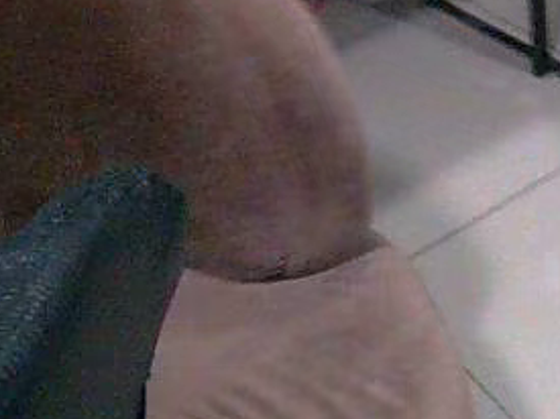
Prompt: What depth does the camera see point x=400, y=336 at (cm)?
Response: approx. 61.7cm

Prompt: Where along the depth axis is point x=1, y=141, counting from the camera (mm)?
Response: approx. 672mm

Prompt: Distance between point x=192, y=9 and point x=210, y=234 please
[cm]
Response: approx. 17.3cm

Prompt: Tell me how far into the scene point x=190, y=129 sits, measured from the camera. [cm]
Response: approx. 61.4cm

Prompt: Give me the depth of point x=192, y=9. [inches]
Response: approx. 23.2in

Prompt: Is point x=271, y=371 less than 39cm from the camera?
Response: nope

